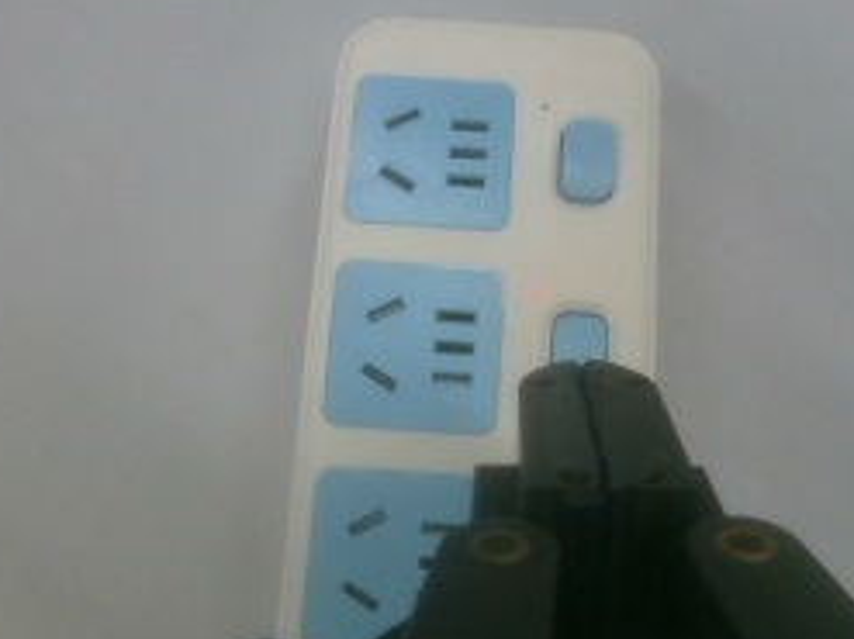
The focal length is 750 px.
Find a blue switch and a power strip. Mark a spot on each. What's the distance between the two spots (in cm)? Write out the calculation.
Blue switch: pixel (589, 136), depth ~ 16.1 cm
Power strip: pixel (485, 240), depth ~ 15.6 cm
Offset in the image plane ~ 3.2 cm
Depth offset = 16.1 - 15.6 = 0.5 cm
Straight-line distance = sqrt(offset in the image plane**2 + depth offset**2) = sqrt(3.2**2 + 0.5**2) = 3.2 cm
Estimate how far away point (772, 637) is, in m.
0.060
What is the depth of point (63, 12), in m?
0.193
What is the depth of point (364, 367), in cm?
14.9
